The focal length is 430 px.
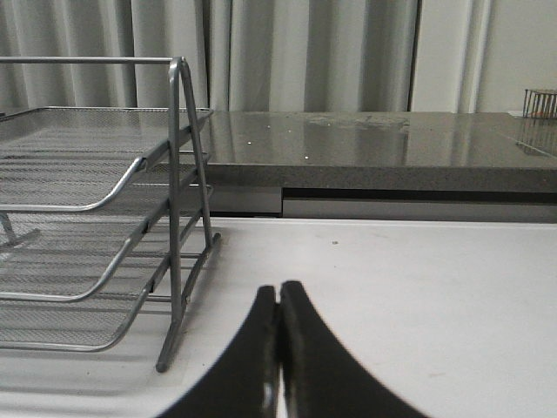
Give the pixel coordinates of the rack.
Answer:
(97, 226)

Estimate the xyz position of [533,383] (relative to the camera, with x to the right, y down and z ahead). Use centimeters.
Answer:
(21.8, 15.6, 36.6)

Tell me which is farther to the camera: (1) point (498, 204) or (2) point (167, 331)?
(1) point (498, 204)

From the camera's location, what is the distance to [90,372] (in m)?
0.379

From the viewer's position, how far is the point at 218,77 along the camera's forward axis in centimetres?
120.8

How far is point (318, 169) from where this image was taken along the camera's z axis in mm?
664

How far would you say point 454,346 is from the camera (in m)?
0.411

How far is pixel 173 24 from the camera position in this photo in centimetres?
116.7

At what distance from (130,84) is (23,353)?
0.999 meters

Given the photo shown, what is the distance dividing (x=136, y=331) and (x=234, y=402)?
40.4 centimetres

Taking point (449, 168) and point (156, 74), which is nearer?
point (449, 168)

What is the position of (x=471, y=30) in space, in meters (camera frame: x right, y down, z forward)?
(0.501, -0.431, 1.109)

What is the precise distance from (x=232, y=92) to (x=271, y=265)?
77.9cm

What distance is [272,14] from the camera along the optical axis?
46.68 inches

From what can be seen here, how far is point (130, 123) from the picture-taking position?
630 mm

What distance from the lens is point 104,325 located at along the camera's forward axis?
16.96 inches

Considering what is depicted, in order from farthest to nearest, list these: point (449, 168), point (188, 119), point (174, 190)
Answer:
point (449, 168), point (188, 119), point (174, 190)

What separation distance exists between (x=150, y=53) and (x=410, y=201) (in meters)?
0.882
